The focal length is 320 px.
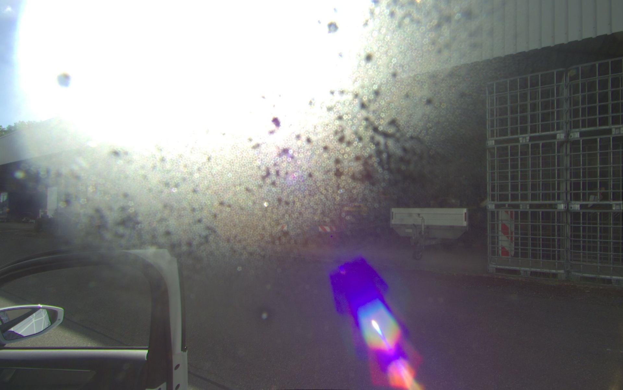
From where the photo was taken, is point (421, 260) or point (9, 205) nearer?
point (421, 260)

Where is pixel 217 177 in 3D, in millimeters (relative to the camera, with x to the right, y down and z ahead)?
(-9194, -2199, 30919)

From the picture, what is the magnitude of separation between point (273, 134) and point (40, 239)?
36.4ft

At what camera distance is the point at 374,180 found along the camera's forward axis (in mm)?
17913

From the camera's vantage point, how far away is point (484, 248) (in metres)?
9.17

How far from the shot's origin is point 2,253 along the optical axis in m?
9.32

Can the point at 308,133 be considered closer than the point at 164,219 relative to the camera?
No

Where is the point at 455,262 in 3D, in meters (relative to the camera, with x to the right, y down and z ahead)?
(3.18, 1.32, 7.05)

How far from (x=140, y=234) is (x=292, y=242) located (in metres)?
8.25

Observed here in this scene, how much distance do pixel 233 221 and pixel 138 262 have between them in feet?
12.9

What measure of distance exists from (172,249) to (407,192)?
1248cm

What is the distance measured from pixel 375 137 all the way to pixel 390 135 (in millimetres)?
806

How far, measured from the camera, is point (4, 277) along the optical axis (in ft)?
21.1

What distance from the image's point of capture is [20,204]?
942 inches

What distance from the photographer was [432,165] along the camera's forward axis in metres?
20.2

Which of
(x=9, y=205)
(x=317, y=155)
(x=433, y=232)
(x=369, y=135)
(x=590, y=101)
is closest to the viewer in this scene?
(x=590, y=101)

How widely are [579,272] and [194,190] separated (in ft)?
72.4

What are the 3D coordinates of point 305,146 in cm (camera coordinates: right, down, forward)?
(-41, -323, 1964)

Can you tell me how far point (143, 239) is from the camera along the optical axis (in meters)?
11.9

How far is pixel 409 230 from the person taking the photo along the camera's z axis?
8.30 metres

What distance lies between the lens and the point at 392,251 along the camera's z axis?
28.4 feet

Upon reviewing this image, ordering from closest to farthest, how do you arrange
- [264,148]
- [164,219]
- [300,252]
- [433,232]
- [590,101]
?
[590,101]
[433,232]
[300,252]
[164,219]
[264,148]

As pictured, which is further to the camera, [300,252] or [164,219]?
[164,219]
